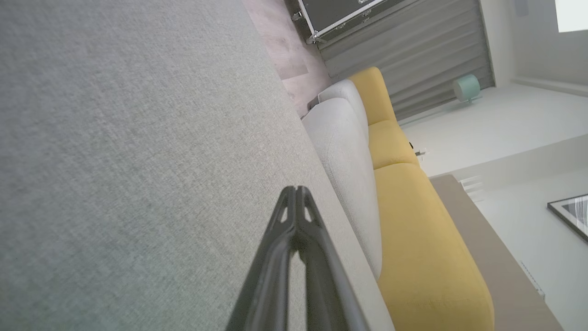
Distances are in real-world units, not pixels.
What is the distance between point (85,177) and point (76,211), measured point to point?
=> 1.7 cm
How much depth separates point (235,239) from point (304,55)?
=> 206.9 cm
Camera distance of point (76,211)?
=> 9.7 cm
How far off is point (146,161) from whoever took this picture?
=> 13.0 cm
